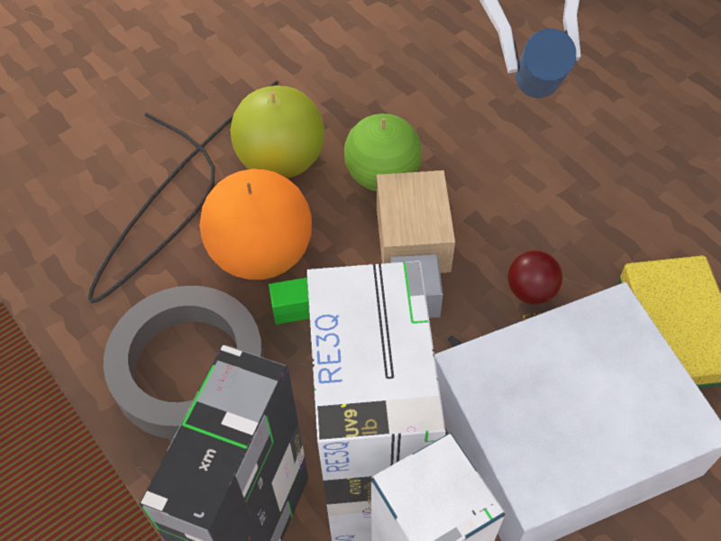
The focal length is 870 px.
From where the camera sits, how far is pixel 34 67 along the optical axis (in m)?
0.80

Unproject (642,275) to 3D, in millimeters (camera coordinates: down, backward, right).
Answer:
(4, -638, 206)

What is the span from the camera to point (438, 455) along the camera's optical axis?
38.3 cm

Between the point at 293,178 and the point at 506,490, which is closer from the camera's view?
the point at 506,490

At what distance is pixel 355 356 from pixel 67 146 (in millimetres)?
424

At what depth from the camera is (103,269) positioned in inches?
26.51

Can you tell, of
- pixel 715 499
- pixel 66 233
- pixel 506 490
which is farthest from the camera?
pixel 66 233

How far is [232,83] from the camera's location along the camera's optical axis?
78.3 cm

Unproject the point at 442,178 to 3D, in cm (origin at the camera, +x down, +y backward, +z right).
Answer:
(-7.0, -66.9, 6.3)

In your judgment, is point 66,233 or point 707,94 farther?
point 707,94

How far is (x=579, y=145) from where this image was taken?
738mm

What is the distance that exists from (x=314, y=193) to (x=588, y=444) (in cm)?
30.6

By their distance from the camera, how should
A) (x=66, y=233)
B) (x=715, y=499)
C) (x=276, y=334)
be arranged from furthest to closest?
(x=66, y=233), (x=276, y=334), (x=715, y=499)

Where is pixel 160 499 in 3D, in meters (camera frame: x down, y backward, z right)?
(0.106, -0.406, -0.093)

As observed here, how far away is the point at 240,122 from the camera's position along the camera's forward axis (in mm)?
679

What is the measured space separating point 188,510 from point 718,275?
453 millimetres

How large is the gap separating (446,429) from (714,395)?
19.0cm

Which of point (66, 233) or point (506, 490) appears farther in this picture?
point (66, 233)

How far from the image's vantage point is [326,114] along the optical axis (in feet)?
2.50

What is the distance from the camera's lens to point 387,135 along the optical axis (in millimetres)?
672

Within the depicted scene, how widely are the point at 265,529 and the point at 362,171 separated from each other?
29.2cm

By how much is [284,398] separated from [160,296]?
21.2 centimetres

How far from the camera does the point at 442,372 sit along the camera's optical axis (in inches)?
22.04
